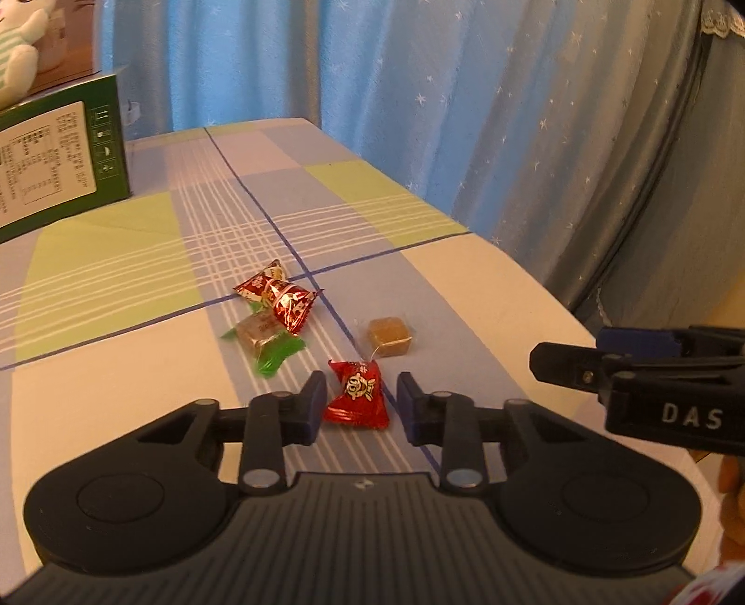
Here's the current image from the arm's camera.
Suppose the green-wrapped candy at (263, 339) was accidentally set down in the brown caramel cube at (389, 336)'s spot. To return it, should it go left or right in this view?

left

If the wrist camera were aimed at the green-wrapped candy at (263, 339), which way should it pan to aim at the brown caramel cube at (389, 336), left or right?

right

